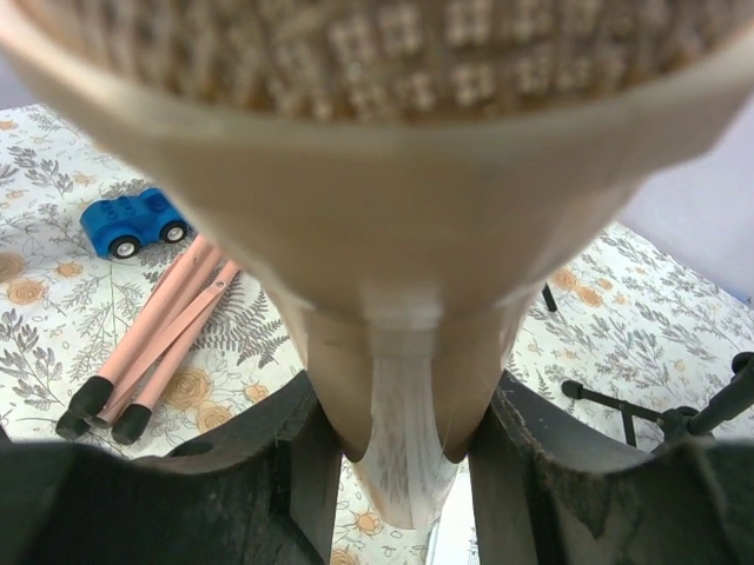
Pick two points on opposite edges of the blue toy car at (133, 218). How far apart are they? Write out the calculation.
True size: about 5.3 cm
Edges: (127, 196), (143, 247)
Apparent size = sqrt((143 - 127)^2 + (247 - 196)^2) = 53 px
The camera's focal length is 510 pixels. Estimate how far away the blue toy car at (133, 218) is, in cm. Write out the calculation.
Depth = focal length * true size / apparent size = 510 * 5.3 / 53 = 51.0 cm
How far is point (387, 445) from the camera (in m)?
0.093
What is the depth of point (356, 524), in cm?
37.3
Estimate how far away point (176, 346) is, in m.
0.406
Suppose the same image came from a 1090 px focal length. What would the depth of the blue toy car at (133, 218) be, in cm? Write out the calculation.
Depth = focal length * true size / apparent size = 1090 * 5.3 / 53 = 109.0 cm
